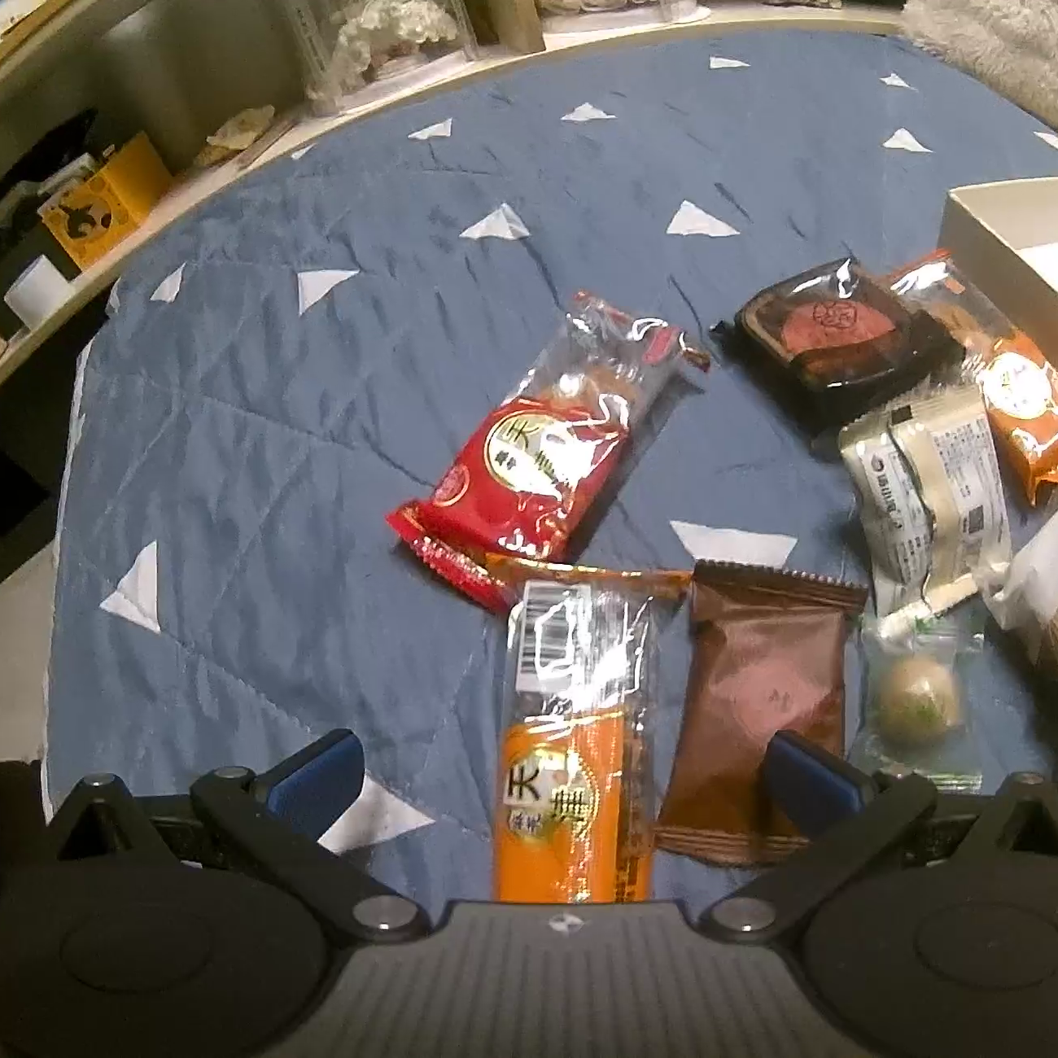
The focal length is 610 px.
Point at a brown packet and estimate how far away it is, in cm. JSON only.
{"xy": [761, 692], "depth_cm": 16.5}
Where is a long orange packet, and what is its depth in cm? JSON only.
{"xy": [570, 732], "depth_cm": 15.0}
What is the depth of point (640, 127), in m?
0.31
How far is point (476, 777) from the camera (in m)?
0.17
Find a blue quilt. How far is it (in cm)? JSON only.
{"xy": [338, 343], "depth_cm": 25.8}
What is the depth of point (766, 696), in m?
0.17
